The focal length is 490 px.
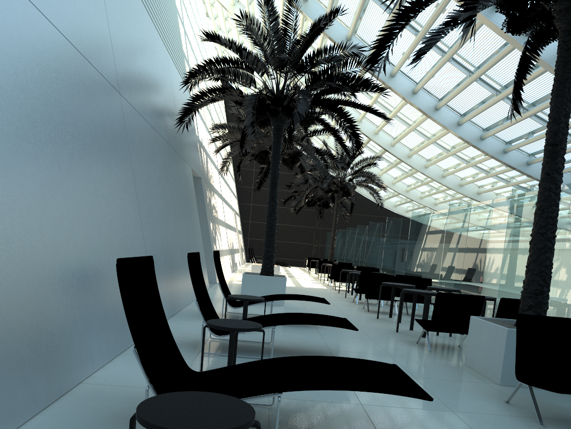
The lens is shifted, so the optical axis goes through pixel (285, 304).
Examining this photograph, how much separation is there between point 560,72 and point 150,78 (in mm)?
6809

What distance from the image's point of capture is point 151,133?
27.7ft

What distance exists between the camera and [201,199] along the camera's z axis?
14954mm

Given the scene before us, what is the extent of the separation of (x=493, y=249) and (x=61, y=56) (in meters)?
8.05

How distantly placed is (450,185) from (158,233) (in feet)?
61.7

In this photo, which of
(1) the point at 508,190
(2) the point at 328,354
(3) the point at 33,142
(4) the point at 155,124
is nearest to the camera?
(3) the point at 33,142

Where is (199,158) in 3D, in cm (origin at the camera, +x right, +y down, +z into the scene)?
(-266, -450, 1501)

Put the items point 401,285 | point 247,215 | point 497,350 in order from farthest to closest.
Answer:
1. point 247,215
2. point 401,285
3. point 497,350

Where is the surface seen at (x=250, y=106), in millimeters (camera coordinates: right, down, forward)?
(-696, -3952, 9712)

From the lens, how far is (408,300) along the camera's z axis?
39.0ft

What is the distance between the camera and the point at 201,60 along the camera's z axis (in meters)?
20.3

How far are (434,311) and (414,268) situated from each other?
23.0 ft

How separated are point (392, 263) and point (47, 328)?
46.4ft

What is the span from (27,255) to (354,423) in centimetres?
276

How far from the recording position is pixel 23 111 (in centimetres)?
378

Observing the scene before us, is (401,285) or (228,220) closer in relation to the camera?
(401,285)

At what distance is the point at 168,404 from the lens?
2338 millimetres

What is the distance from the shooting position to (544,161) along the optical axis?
5.76 metres

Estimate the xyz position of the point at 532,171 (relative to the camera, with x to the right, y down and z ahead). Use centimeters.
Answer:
(874, -474, 1723)

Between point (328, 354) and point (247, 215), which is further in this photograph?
point (247, 215)

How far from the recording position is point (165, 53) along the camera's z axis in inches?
441

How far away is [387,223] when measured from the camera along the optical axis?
1647cm
